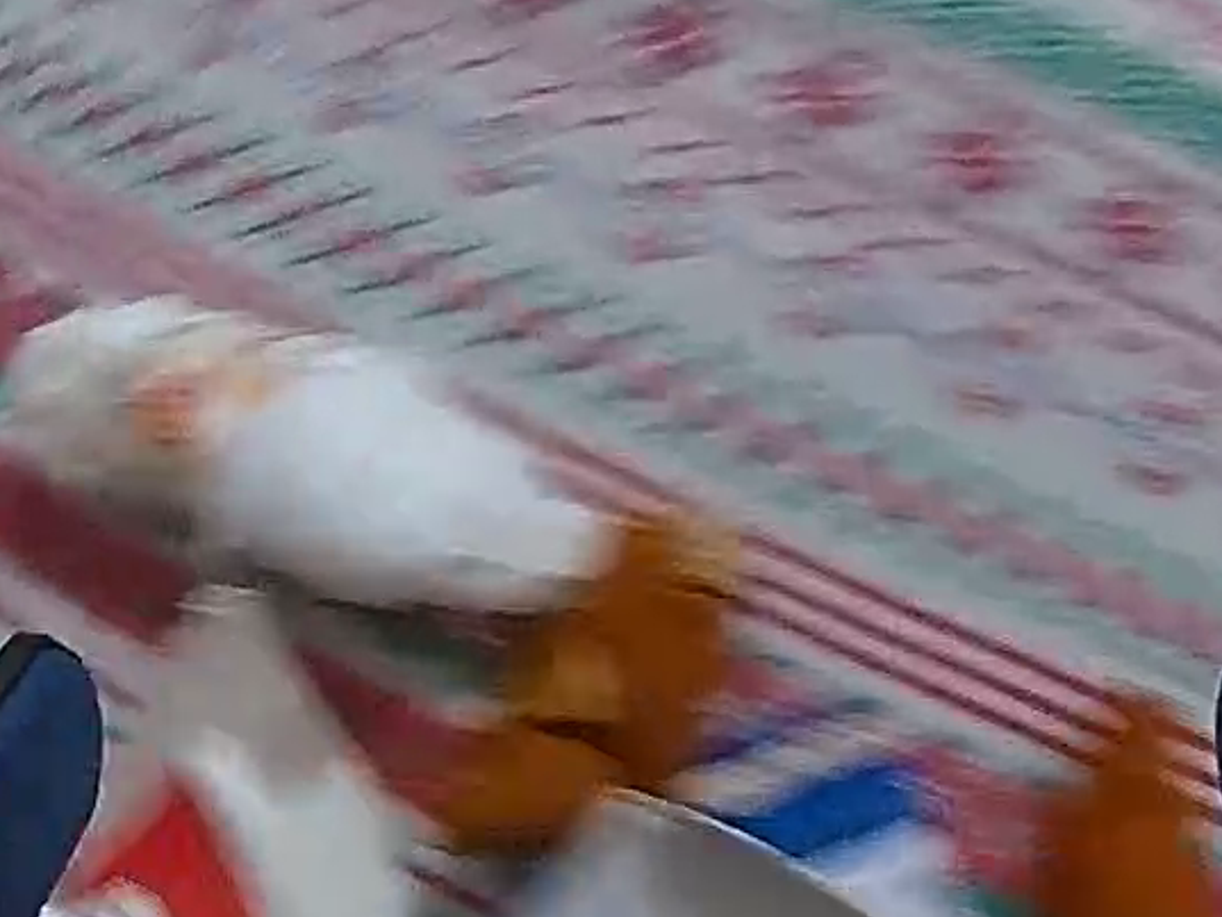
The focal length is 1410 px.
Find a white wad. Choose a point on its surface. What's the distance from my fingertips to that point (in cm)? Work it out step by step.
Where the fingertips would meet: at (680, 651), depth ≈ 12.9 cm
White wad: at (303, 451), depth ≈ 18.4 cm
Ahead = object depth - fingertip depth = 18.4 - 12.9 = 5.5 cm
Right of the fingertips ≈ -5.0 cm
Down from the fingertips ≈ -1.1 cm
Total distance = sqrt(ahead^2 + right^2 + down^2) = sqrt(5.5^2 + (-5.0)^2 + (-1.1)^2) = 7.5 cm
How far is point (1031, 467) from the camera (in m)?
0.215
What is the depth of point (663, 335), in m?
0.225
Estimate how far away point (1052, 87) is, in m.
0.238
